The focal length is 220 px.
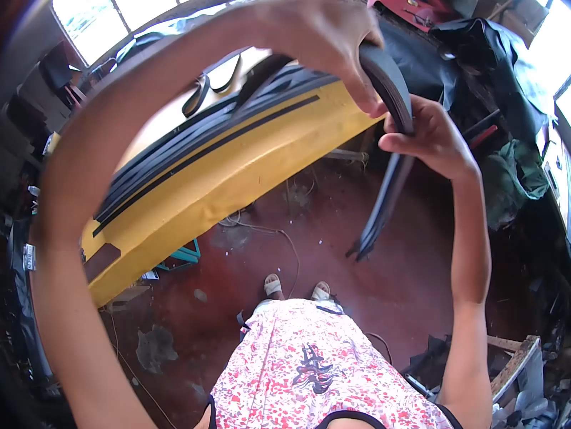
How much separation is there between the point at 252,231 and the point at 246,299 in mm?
466

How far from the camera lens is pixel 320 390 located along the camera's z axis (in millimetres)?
209

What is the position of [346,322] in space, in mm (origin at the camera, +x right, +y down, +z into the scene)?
(125, 231, 415)

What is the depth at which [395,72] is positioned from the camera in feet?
0.484

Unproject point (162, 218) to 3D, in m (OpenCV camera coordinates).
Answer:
(-0.457, 0.016, 0.725)

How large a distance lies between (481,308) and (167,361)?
1922mm

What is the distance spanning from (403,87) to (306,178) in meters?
1.385

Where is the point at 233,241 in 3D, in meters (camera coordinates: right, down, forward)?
(-0.363, 0.186, 1.498)

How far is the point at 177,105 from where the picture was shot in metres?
0.829

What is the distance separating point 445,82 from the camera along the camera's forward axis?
2.498 feet

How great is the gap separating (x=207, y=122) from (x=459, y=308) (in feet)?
2.981

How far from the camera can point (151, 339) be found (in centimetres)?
123.0

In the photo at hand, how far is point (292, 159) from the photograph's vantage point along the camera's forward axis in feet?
2.520

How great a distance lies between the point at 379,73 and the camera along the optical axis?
5.65 inches

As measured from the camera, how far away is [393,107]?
17.5 cm

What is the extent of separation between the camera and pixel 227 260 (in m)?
1.488
